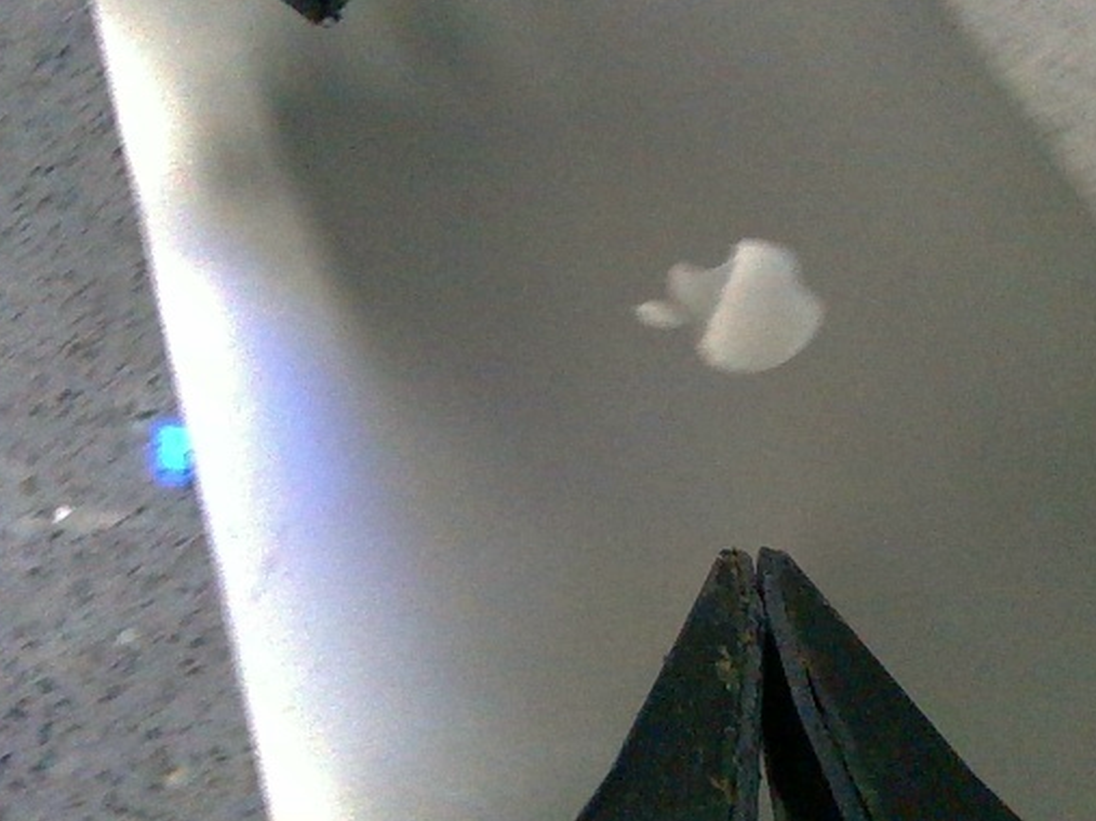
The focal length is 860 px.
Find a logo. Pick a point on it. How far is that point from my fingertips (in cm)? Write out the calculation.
Where the fingertips would meet: pixel (728, 576), depth ≈ 10.0 cm
Logo: pixel (753, 310), depth ≈ 19.4 cm
Forward = object depth - fingertip depth = 19.4 - 10.0 = 9.4 cm
Right of the fingertips ≈ 1.3 cm
Down from the fingertips ≈ -3.9 cm
Distance = sqrt(forward^2 + right^2 + down^2) = sqrt(9.4^2 + 1.3^2 + (-3.9)^2) = 10.3 cm
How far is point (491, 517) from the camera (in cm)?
16.3
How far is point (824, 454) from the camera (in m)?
0.181
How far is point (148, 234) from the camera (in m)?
0.183
